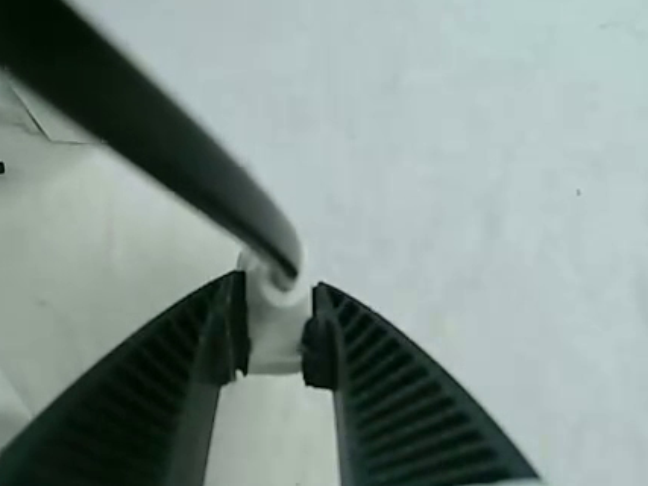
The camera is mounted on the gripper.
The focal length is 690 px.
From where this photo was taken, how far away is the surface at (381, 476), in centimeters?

Roughly 8.7 centimeters.

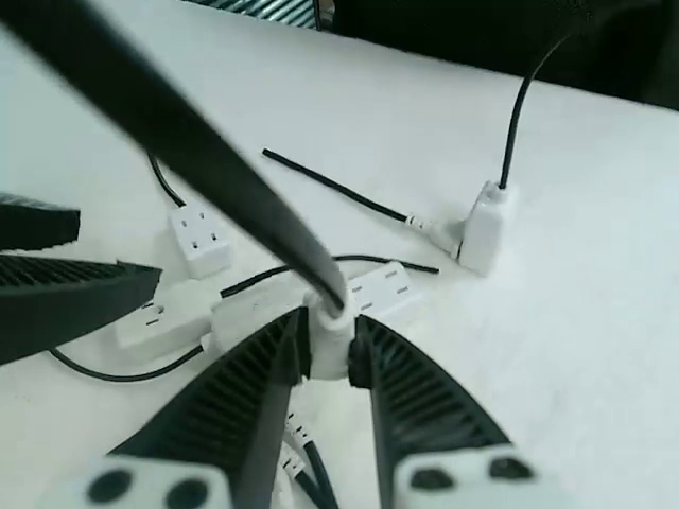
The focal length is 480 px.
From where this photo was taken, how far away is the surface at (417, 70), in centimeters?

Roughly 43.4 centimeters.

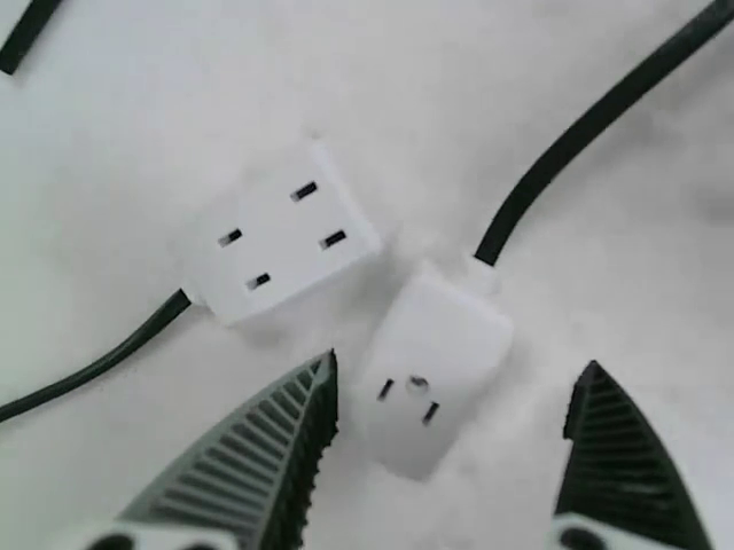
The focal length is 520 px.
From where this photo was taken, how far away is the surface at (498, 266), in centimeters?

Roughly 12.4 centimeters.

